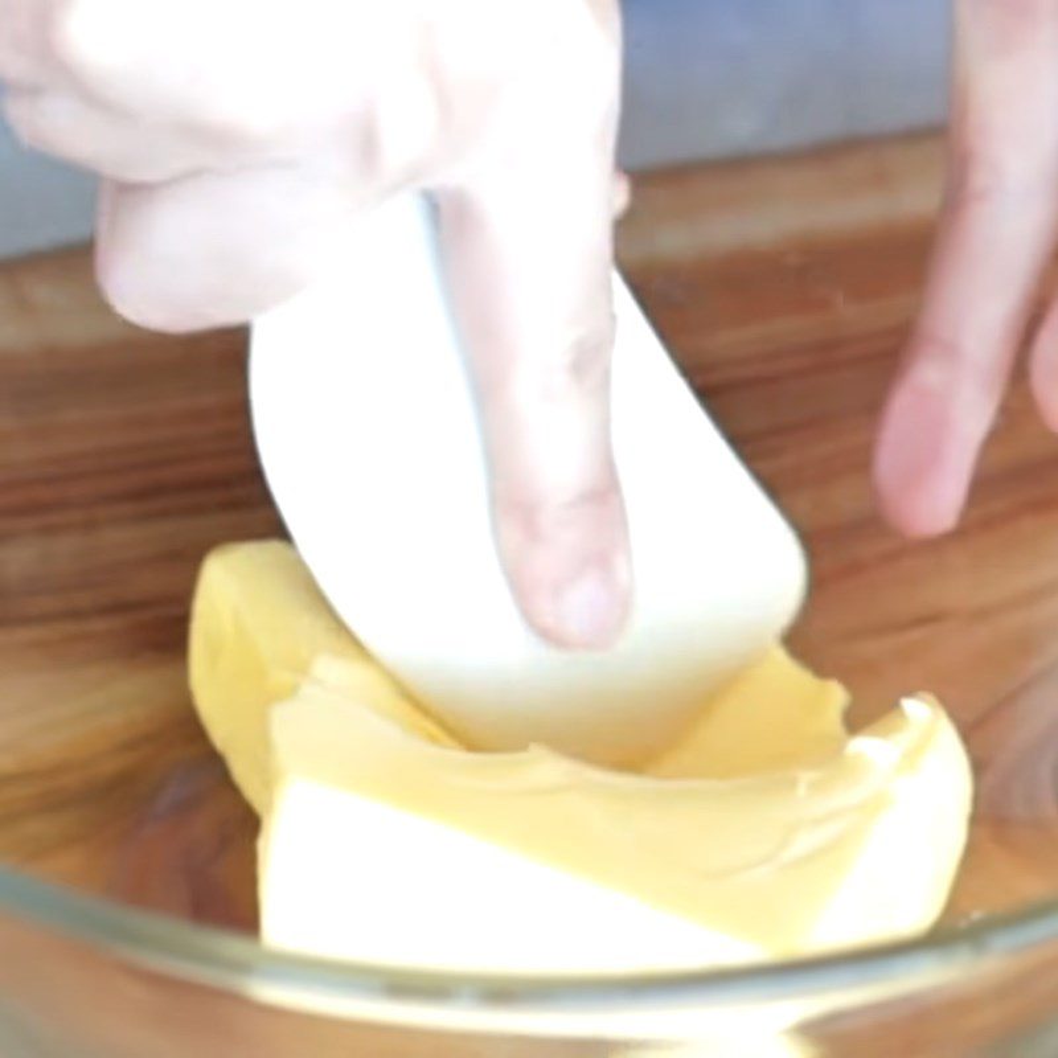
When you look at this photo, can you tell me which of the two, the spot at pixel (218, 29) or the white silicone spatula, is positioned farther away from the camera that took it?
white silicone spatula
Depth estimate for the butter at (561, 817), please. (Unit: centimetres) No need to be exact. Number only.
37
Taking the spot at pixel (76, 56) as the closer one, how much farther is the spot at pixel (837, 520) in centimetres? No need to be exact. Number only.
13
Distance from the butter at (561, 817) to the white silicone spatula at (433, 513) in centimetres? No need to be exact. Number only.
7
For this image, determine the depth of the spot at pixel (90, 626). (Unit: centimetres) No need to be exact. Number only.
46
What's the length of the vector from the spot at pixel (90, 626) to the spot at pixel (837, 520) in centimetres? No need to be exact. Number only.
12
